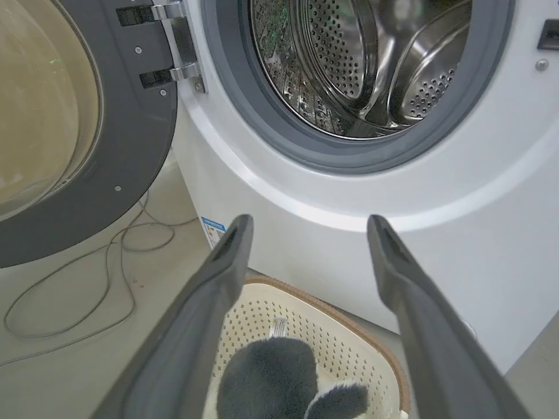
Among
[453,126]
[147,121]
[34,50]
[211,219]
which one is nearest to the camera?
[453,126]

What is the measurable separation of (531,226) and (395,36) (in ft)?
1.60

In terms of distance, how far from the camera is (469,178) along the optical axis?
0.928ft

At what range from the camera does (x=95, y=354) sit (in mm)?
572

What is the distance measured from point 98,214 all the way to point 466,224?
0.51 meters

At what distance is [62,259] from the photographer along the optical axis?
2.675 feet

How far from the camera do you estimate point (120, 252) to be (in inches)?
31.93

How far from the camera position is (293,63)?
658 mm

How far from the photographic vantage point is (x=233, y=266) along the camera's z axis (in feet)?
0.29

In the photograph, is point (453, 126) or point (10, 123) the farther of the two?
point (10, 123)

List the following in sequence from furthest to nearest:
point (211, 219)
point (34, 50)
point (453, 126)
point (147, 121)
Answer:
point (211, 219)
point (147, 121)
point (34, 50)
point (453, 126)

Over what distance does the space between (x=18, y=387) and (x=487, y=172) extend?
81.5 centimetres

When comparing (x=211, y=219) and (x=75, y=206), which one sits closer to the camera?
(x=75, y=206)

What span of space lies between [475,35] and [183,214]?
0.85m

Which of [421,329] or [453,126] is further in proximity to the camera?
[453,126]

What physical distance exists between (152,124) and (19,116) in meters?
0.14

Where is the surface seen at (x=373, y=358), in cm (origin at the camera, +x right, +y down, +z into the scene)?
(11.9, 18.9, 35.2)

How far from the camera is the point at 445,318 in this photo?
6.4cm

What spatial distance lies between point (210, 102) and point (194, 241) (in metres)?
0.46

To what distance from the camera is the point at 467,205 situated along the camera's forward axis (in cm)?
29.0

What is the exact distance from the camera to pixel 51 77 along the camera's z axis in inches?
13.59

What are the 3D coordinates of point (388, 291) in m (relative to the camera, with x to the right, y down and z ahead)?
(0.032, 0.024, 0.082)

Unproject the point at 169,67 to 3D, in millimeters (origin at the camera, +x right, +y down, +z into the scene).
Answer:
(-145, -190, 391)
